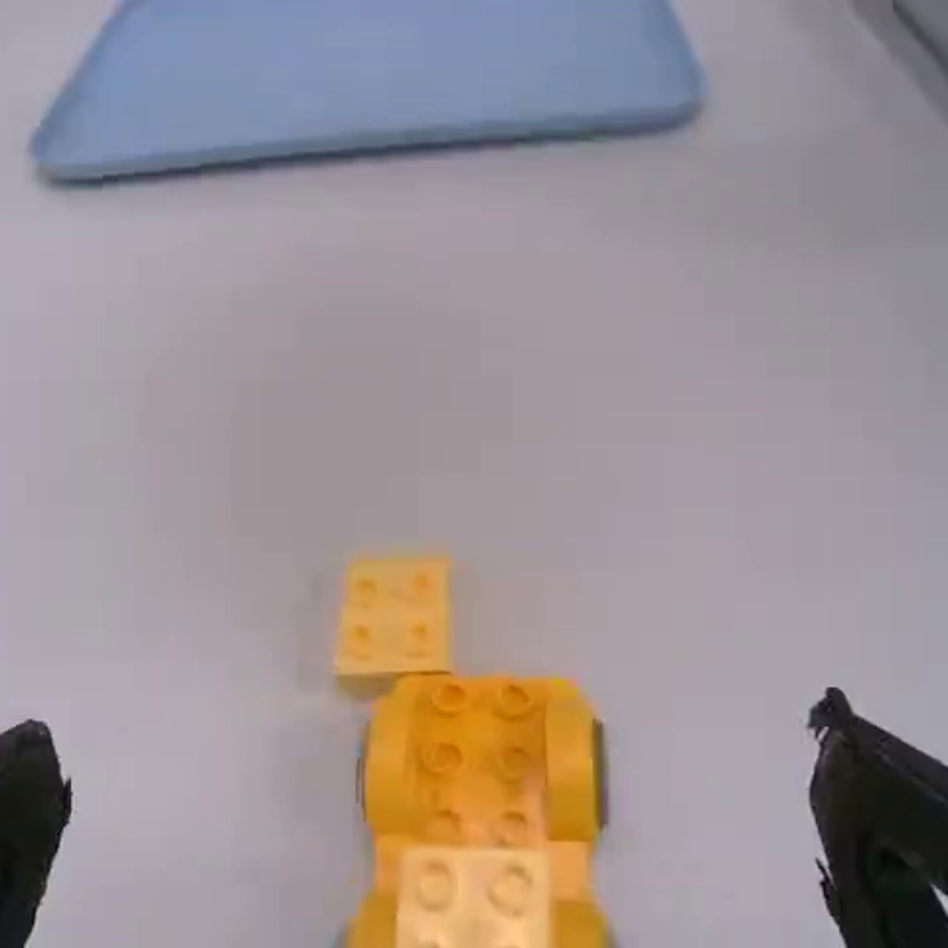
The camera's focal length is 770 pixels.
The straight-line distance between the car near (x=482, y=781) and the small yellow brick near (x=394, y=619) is 54 mm.
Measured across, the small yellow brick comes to 33 mm.
